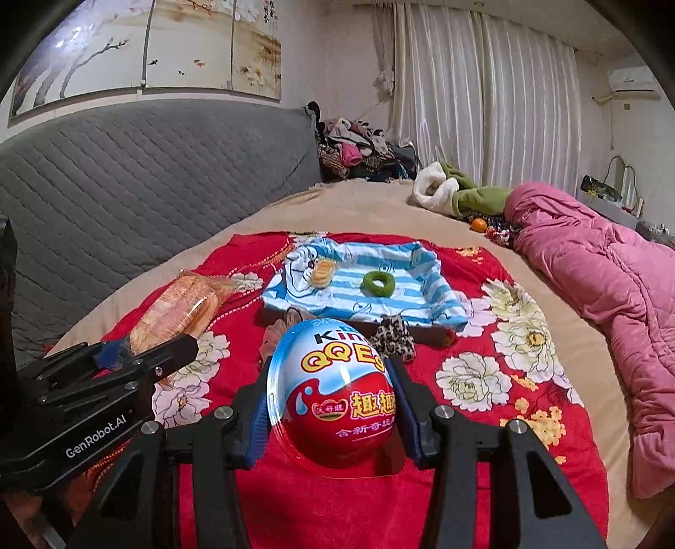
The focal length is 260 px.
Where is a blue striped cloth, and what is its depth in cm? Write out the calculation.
Position in the image: (425, 300)
Opposite edges: (280, 271), (449, 287)
Size in the image = sqrt((449 - 280)**2 + (287 - 271)**2) = 170 px
Physical size ~ 31.9 cm
Depth = focal length * physical size / size in the image = 260 * 31.9 / 170 = 48.8 cm
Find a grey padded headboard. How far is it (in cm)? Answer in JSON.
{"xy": [198, 174], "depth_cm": 79.7}
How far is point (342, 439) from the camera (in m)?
0.076
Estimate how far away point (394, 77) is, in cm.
190.4
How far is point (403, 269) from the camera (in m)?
0.566
